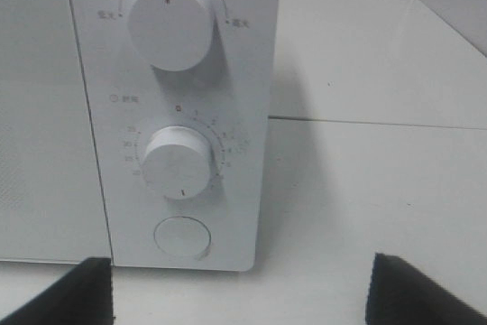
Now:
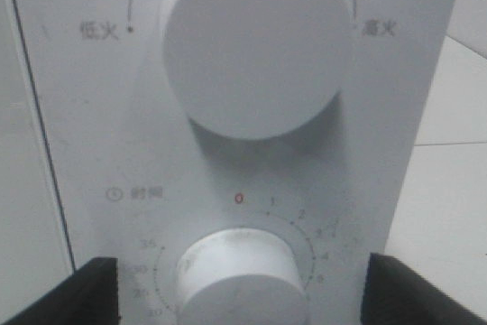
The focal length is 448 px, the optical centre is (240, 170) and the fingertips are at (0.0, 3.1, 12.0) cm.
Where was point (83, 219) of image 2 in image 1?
[98, 110]
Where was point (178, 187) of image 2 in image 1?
[146, 97]
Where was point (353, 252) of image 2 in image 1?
[245, 149]
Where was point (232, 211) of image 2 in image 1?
[175, 115]
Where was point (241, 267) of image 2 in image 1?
[172, 141]
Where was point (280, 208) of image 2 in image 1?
[201, 117]
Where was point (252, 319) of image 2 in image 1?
[180, 172]
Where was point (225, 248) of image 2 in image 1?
[168, 133]
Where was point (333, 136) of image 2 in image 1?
[225, 79]
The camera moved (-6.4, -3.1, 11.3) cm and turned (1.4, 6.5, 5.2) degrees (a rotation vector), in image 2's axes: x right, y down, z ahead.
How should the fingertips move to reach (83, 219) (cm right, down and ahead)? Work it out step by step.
In image 1: (98, 110)
Lens distortion: small
Corrected for the turn = (98, 110) rotated by (-1.4, -6.5, -5.2) degrees = (36, 135)
Parallax in y = 135 − 219 = -84 px
Pixels from centre = 135 − 170 = -35 px
Depth = (focal length × move down − pixels from centre × move ahead) ÷ parallax = (448 × (-3.1) − (-35) × 11.3) ÷ (-84) = (-1388.8 − (-395.5)) ÷ (-84) = -993.3 ÷ (-84) = 11.8 cm
Right of the camera = (x − centre x) × depth ÷ focal length = (83 − 240) × 11.8 ÷ 448 = -4.1 cm
Down from the camera = (y − centre y) × depth ÷ focal length = (219 − 170) × 11.8 ÷ 448 = 1.3 cm
From the fingertips = (right, down, depth) − fingertips = (-4.1, 1.3, 11.8) − (0.0, 3.1, 12.0) = (-4.1, -1.8, -0.2) cm
Between the fingers? maybe
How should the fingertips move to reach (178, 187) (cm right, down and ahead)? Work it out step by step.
In image 1: (146, 97)
Lens distortion: small
Corrected for the turn = (146, 97) rotated by (-1.4, -6.5, -5.2) degrees = (86, 117)
Parallax in x = 86 − 178 = -92 px
Pixels from centre = 86 − 240 = -154 px
Depth = (focal length × move right − pixels from centre × move ahead) ÷ parallax = (448 × (-6.4) − (-154) × 11.3) ÷ (-92) = (-2867.2 − (-1740.2)) ÷ (-92) = -1127 ÷ (-92) = 12.2 cm
Right of the camera = (x − centre x) × depth ÷ focal length = (178 − 240) × 12.2 ÷ 448 = -1.7 cm
Down from the camera = (y − centre y) × depth ÷ focal length = (187 − 170) × 12.2 ÷ 448 = 0.5 cm
From the fingertips = (right, down, depth) − fingertips = (-1.7, 0.5, 12.2) − (0.0, 3.1, 12.0) = (-1.7, -2.6, 0.2) cm
Between the fingers? no
